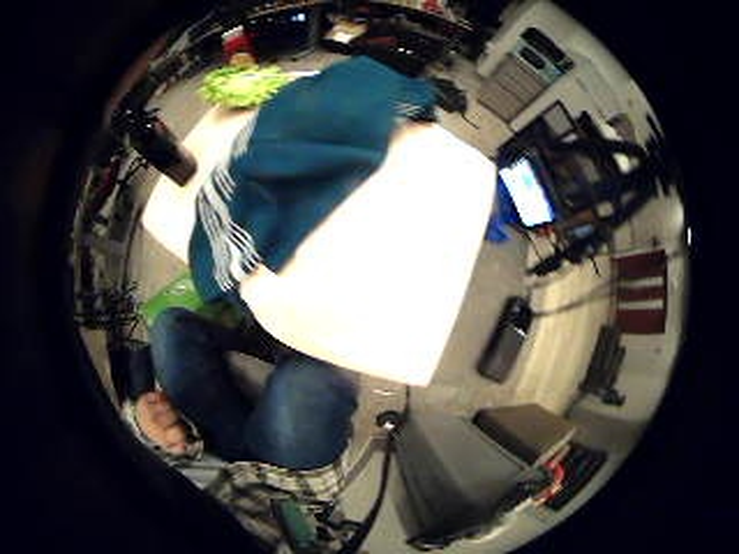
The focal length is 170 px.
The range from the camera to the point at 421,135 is 25.7 cm.
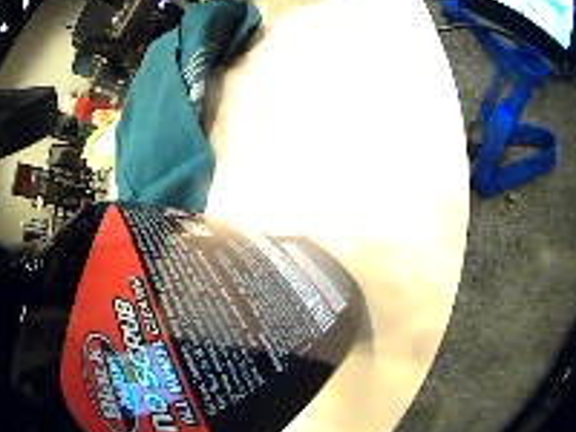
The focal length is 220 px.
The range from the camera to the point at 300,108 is 15.5 cm.
